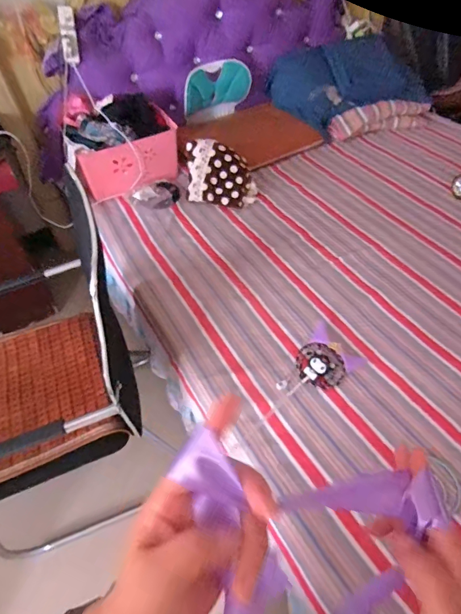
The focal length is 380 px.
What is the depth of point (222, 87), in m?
1.697
